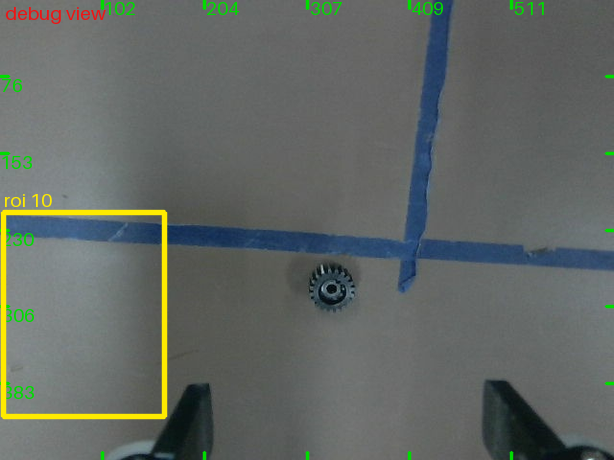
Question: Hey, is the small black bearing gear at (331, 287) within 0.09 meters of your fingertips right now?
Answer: yes

